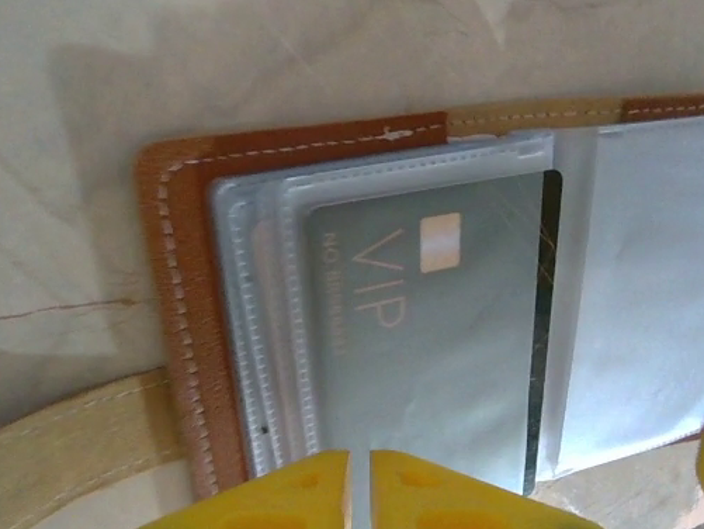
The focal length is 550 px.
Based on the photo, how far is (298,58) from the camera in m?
0.094

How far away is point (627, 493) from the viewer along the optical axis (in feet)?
0.645

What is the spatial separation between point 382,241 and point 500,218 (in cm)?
2.6

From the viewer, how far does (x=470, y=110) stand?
0.111 meters

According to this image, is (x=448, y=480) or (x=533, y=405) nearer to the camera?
(x=448, y=480)

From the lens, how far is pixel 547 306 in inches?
4.86

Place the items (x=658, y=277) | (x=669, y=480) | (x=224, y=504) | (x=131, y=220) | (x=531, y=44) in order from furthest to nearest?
(x=669, y=480)
(x=658, y=277)
(x=531, y=44)
(x=131, y=220)
(x=224, y=504)

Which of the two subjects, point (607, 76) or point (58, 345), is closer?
point (58, 345)

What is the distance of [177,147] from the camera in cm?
8.8

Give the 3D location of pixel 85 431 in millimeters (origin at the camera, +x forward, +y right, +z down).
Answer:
(99, -48, 30)

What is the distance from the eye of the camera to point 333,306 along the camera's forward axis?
0.334 feet

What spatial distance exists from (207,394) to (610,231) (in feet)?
0.303

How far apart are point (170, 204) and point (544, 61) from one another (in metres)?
0.082

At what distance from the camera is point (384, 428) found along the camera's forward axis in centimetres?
11.7

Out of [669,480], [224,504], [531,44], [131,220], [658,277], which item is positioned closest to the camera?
[224,504]

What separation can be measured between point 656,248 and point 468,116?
5.8 centimetres

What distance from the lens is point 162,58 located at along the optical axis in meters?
0.085

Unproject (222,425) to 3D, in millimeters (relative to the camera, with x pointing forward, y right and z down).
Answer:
(106, -25, 31)

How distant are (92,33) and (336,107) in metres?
0.041

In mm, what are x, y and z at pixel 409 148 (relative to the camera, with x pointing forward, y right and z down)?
(104, 11, -22)

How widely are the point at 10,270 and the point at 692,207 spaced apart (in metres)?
0.140

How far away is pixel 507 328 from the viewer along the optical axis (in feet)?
0.399

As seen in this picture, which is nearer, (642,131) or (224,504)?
(224,504)
